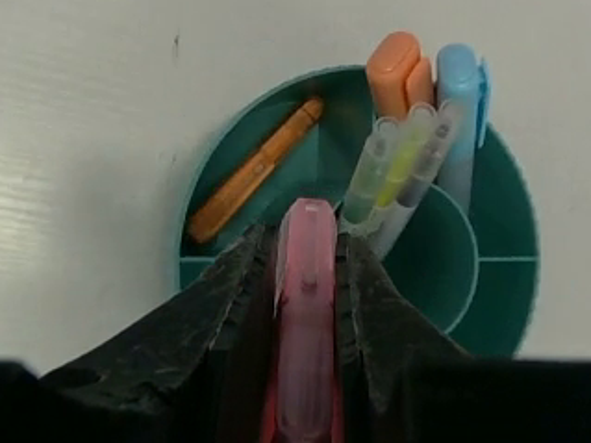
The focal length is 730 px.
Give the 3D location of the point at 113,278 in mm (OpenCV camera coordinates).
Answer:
(-83, 26, 340)

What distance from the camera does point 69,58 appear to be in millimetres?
333

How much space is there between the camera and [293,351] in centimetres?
12.5

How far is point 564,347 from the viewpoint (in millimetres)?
408

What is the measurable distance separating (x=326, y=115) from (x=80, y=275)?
132mm

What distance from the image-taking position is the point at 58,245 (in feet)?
1.091

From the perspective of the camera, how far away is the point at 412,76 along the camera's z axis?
24.6cm

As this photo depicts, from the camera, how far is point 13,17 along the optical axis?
1.070ft

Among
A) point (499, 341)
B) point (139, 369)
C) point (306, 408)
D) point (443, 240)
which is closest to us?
point (139, 369)

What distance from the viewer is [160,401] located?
0.214ft

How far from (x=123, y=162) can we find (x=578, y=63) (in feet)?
0.863

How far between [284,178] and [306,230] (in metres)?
0.183

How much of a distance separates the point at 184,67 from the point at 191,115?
2.3 cm

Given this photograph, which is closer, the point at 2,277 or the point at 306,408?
the point at 306,408

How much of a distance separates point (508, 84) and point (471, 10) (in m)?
0.046

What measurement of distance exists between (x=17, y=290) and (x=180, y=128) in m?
0.102

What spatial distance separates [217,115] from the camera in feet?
1.156

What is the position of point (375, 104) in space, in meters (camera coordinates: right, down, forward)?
(0.029, -0.043, 0.265)

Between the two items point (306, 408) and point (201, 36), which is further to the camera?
point (201, 36)

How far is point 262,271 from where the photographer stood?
12.1 centimetres

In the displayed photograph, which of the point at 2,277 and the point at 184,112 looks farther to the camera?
the point at 184,112

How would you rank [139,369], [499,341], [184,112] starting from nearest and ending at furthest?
[139,369] < [499,341] < [184,112]

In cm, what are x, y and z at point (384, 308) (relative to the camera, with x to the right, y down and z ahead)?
(1.2, 1.2, 10.2)
